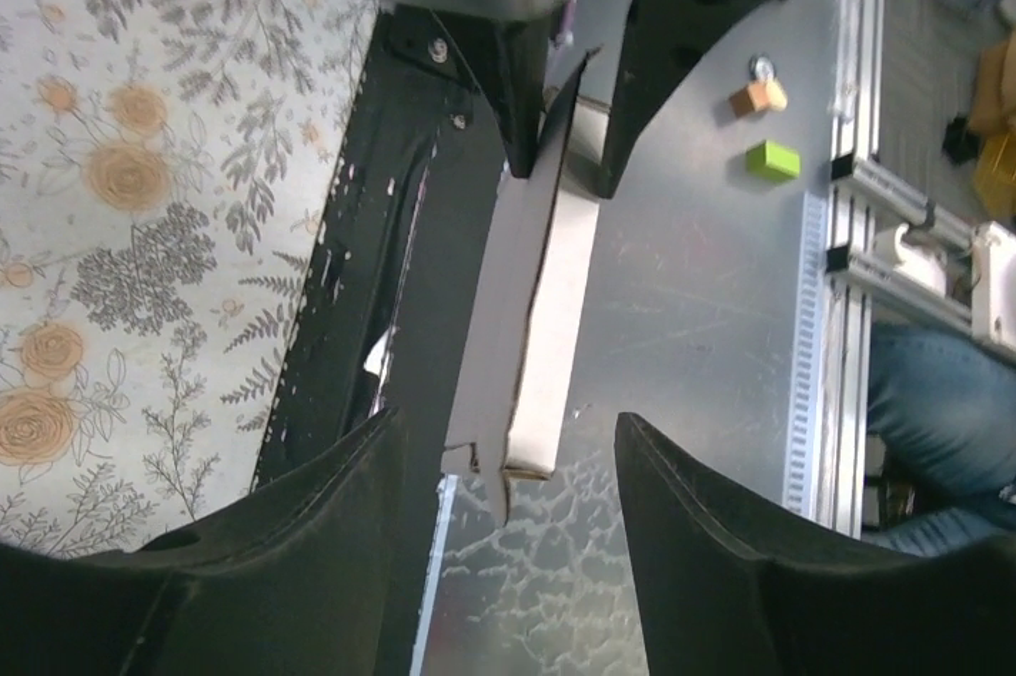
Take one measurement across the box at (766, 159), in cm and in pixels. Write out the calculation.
True size ≈ 5.6 cm
Opposite edges: (748, 152), (799, 171)
Size in pixels = √((799 - 748)² + (171 - 152)²) = 54 px
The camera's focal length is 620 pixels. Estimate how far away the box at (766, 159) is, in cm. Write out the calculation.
Distance from the camera = focal length · true size / size in pixels = 620 · 5.6 / 54 = 64.3 cm
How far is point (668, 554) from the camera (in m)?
0.097
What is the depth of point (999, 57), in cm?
269.7
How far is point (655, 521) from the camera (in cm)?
10.6
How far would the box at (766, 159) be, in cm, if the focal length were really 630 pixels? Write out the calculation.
Distance from the camera = focal length · true size / size in pixels = 630 · 5.6 / 54 = 65.3 cm
